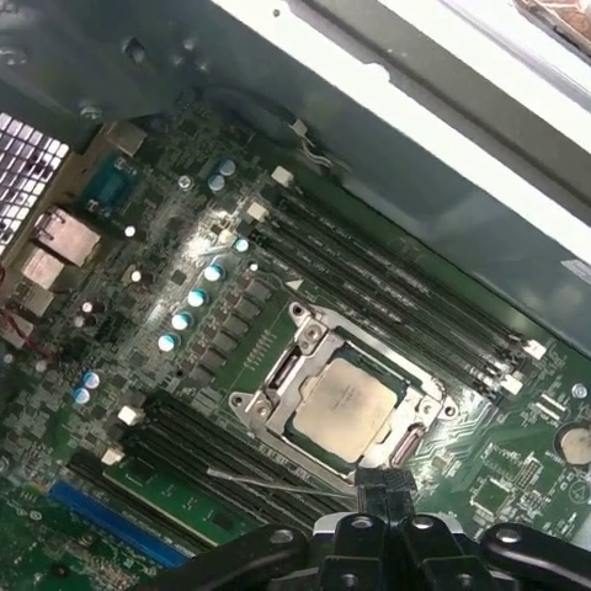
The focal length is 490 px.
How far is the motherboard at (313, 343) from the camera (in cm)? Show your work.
Real size ≈ 28.1 cm
Edge pixels: (8, 343), (563, 343)
Size in pixels = 563 - 8 = 555 px
Depth = focal length · real size / size in pixels = 490 · 28.1 / 555 = 24.8 cm
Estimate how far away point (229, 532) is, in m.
0.249
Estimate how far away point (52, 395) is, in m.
0.249
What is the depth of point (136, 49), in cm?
15.8
